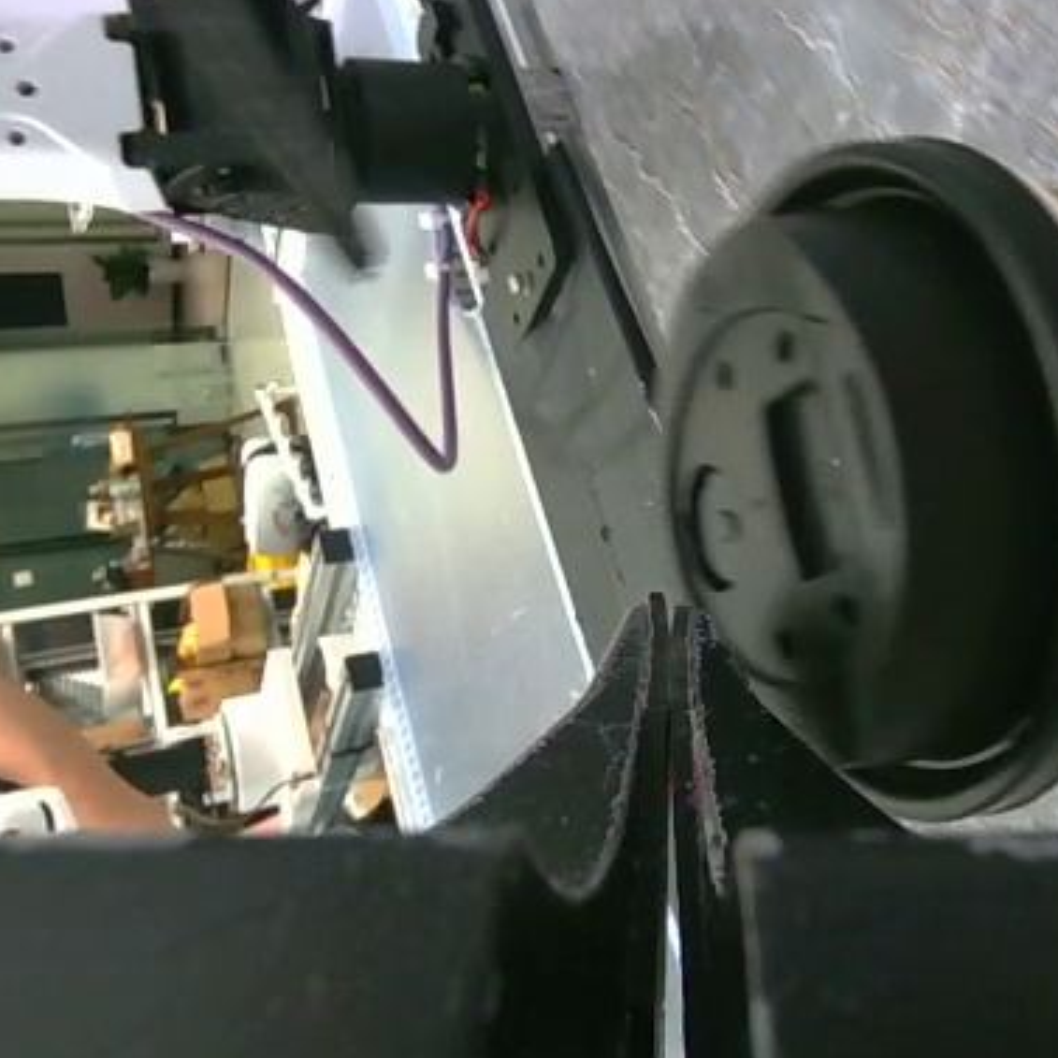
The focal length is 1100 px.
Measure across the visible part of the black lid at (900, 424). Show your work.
Actual size ≈ 8.2 cm
Endpoints: (861, 146), (956, 815)
Size in the image = √((956 − 861)² + (815 − 146)²) = 676 px
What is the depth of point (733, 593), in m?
0.150
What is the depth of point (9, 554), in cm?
381.2
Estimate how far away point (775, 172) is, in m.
0.322
